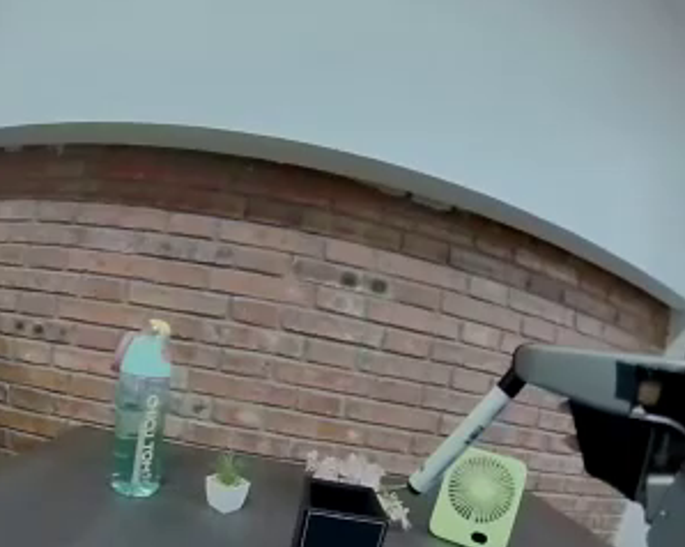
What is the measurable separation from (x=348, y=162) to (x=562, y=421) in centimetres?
91.4

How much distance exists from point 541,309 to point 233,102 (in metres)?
0.92

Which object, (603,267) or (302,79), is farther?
(603,267)

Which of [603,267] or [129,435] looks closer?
[129,435]

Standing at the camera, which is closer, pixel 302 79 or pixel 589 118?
pixel 302 79

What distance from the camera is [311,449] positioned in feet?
2.44

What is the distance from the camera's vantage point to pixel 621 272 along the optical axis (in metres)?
0.92

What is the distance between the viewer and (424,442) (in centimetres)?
79.4

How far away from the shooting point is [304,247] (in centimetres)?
84.6

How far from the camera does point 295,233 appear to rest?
84.9 cm

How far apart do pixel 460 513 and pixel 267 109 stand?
874 mm

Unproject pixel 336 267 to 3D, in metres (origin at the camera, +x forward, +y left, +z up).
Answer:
(0.847, 0.013, 0.014)

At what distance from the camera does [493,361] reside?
86.9 centimetres

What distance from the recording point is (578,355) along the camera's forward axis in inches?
6.78

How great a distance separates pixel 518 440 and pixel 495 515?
1.476 feet

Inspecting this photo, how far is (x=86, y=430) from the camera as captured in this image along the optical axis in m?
0.62

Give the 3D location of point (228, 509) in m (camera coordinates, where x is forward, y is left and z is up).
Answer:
(0.428, 0.178, -0.353)

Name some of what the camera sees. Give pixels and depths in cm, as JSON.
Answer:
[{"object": "pen holder", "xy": [341, 522], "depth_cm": 28.2}, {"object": "marker", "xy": [456, 440], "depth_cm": 21.9}]
